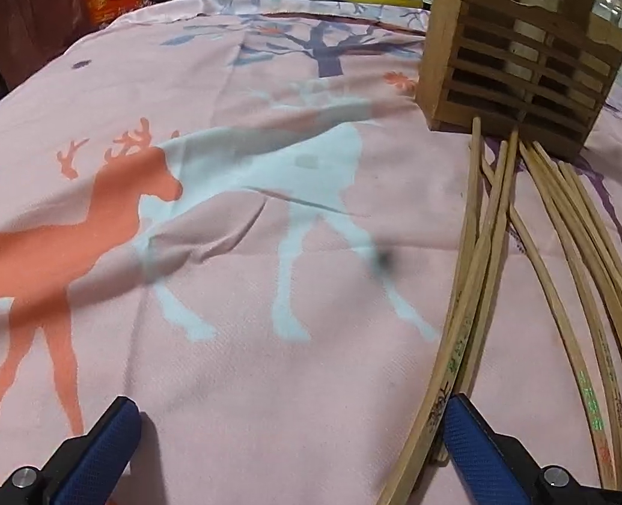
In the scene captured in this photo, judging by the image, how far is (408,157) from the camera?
0.211m

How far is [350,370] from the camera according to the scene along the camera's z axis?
0.122 m

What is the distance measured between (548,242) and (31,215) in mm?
277

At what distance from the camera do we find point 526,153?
229 millimetres

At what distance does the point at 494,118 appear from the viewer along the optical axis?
0.776ft

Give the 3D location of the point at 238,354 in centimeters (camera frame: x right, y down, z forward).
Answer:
(-2.5, 3.5, 12.2)

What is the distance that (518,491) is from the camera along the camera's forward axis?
0.060 metres

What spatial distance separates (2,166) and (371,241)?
9.81 inches

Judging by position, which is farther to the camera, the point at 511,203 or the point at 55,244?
the point at 511,203

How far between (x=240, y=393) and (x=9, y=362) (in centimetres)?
9.6

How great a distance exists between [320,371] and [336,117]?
6.63 inches

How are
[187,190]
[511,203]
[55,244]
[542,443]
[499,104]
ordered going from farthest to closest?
[499,104], [511,203], [187,190], [55,244], [542,443]

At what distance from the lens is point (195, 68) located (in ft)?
0.948

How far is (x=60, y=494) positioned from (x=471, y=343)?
0.142m

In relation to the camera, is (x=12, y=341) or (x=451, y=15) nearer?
(x=12, y=341)

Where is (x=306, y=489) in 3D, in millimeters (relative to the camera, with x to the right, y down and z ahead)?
(-1, 70, 93)

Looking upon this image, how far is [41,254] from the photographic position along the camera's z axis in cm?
13.7

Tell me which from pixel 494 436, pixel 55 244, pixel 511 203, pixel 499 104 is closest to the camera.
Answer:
pixel 494 436

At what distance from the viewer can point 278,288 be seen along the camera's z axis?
14.2 cm

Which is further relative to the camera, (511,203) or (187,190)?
(511,203)

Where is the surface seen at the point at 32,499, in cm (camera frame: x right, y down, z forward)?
(-5.9, 5.1, 4.8)

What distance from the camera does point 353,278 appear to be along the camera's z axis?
14.9cm

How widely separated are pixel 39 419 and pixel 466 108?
29.8cm
